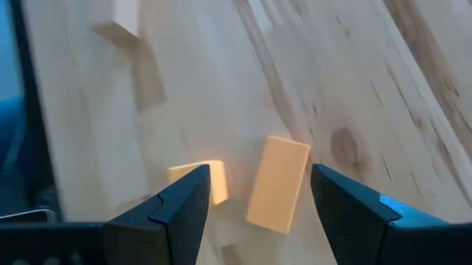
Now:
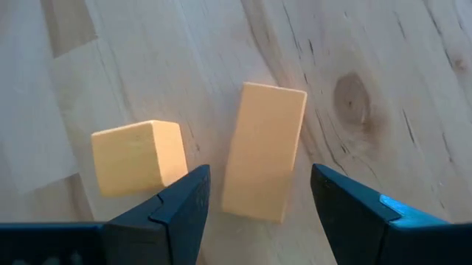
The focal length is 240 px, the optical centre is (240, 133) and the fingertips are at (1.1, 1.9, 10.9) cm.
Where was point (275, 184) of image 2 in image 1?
[286, 206]
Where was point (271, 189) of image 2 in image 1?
[283, 209]
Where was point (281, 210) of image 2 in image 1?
[288, 220]
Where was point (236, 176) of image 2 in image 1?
[259, 199]
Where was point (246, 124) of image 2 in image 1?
[269, 167]
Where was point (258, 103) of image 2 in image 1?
[276, 152]
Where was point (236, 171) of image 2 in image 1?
[259, 196]
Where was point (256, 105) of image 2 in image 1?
[275, 154]
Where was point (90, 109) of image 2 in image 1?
[162, 151]
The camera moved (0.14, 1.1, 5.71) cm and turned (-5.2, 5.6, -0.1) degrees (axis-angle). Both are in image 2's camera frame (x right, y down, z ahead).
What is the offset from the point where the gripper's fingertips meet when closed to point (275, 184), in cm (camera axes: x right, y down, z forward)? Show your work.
Same point in image 1: (286, 206)
Lens distortion: small, but there's too little parallax to triangulate reliably
Depth ~ 9.9 cm
Right of the camera = (x - centre x) * depth / focal length = (275 - 240) * 9.9 / 240 = 1.4 cm
Down from the camera = (y - centre y) * depth / focal length = (184 - 133) * 9.9 / 240 = 2.1 cm
Offset = (right, down, depth) - fingertips = (1.4, 2.1, 9.9) - (1.1, 1.9, 10.9) = (0.3, 0.2, -1.0) cm
Between the fingers? yes
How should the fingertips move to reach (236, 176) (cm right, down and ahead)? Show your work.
Same point in image 1: (259, 199)
Lens distortion: small
Without the rotation = (259, 199) rotated by (5.2, -5.6, 0.1) degrees = (235, 176)
Disparity in x = 235 - 236 = -1 px, too small to triangulate
Depth ~ 10.1 cm
Right of the camera = (x - centre x) * depth / focal length = (236 - 240) * 10.1 / 240 = -0.2 cm
Down from the camera = (y - centre y) * depth / focal length = (176 - 133) * 10.1 / 240 = 1.8 cm
Offset = (right, down, depth) - fingertips = (-0.2, 1.8, 10.1) - (1.1, 1.9, 10.9) = (-1.3, -0.1, -0.8) cm
Between the fingers? yes
